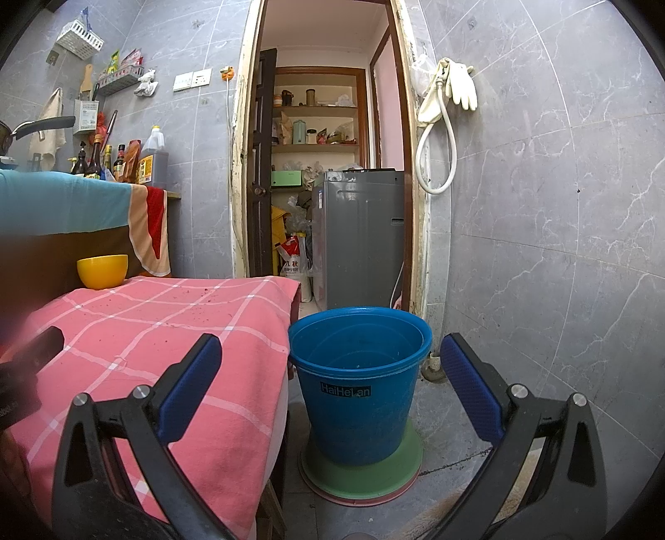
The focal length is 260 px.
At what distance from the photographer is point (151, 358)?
198mm

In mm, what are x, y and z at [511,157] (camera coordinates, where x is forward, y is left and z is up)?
(549, -528, 307)

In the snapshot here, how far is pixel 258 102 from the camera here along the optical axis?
153.5cm

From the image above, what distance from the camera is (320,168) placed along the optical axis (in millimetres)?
2096

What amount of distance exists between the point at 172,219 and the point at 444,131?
1.139m

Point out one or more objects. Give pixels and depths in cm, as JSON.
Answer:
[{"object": "green mat", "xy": [362, 478], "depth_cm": 39.2}, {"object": "blue bucket", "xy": [360, 386], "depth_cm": 33.4}, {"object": "bag", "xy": [293, 260], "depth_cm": 182.0}]

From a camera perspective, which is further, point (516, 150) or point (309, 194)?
point (309, 194)

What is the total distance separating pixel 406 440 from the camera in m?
0.470

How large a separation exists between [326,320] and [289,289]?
11.7 cm

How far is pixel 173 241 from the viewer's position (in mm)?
857

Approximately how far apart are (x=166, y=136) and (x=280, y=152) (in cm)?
139.7

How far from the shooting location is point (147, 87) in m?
0.675

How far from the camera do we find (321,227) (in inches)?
55.44

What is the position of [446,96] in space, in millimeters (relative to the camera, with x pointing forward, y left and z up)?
(719, -436, 616)

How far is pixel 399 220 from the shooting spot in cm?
133.1

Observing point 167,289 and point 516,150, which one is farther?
point 516,150

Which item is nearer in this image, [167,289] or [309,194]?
[167,289]

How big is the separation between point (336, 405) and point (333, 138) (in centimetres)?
216.8
